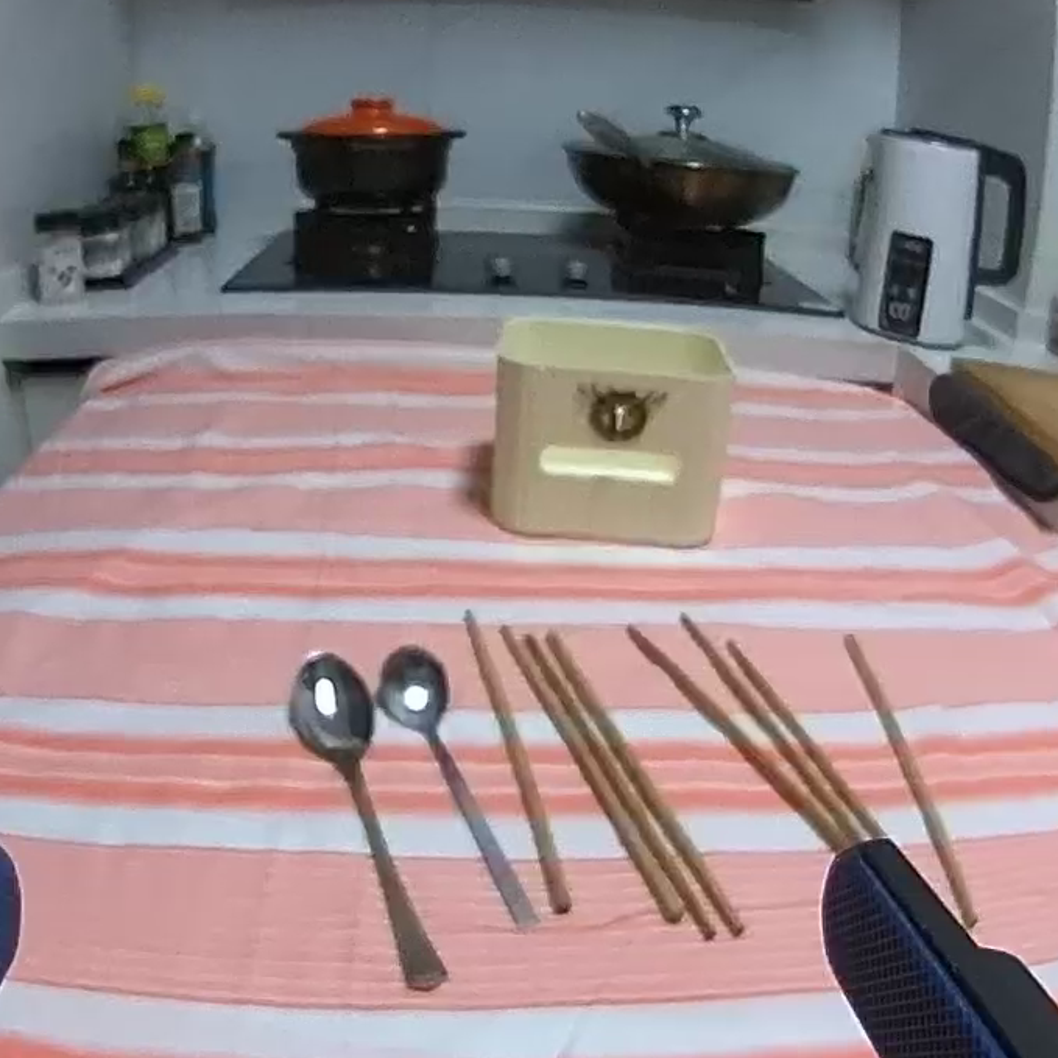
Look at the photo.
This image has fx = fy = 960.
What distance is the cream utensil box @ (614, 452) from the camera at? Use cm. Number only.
63.0

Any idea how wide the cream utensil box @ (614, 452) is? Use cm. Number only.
15.6

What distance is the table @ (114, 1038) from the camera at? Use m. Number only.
0.311

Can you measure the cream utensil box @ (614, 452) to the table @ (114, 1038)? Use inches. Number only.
18.6

